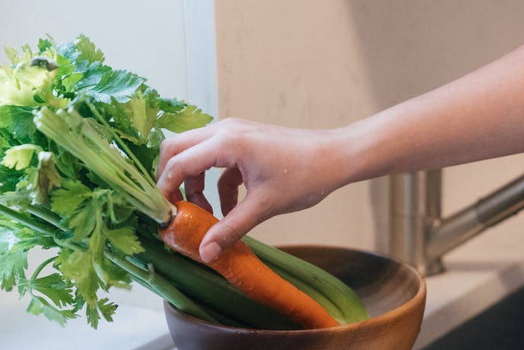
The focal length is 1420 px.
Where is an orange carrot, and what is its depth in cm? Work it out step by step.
Location: (241, 267)
Opposite edges: (171, 219), (332, 326)
Apparent size = √((332 − 171)² + (326 − 219)²) = 193 px
Real size ≈ 13.3 cm
Distance = focal length × real size / apparent size = 1420 × 13.3 / 193 = 97.9 cm
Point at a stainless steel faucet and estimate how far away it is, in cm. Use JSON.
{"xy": [508, 199], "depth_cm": 135.0}
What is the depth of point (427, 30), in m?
1.456
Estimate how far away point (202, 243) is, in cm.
93.0
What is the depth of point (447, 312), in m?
1.289
